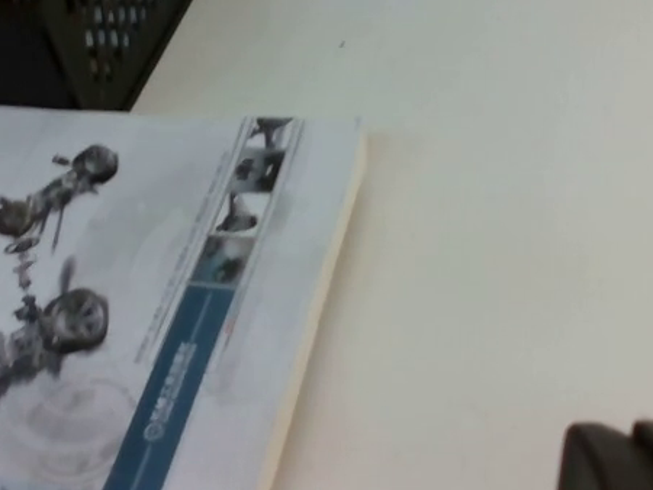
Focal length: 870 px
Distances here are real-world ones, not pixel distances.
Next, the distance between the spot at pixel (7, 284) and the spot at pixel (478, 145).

Estimated: 22.4 cm.

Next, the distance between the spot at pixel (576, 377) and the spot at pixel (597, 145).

Around 12.8 cm, point to point.

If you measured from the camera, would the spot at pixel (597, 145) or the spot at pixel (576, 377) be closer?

The spot at pixel (576, 377).

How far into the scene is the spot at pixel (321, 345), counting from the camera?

It's 35.4 cm away.

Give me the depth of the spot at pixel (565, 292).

35.7 cm, roughly.

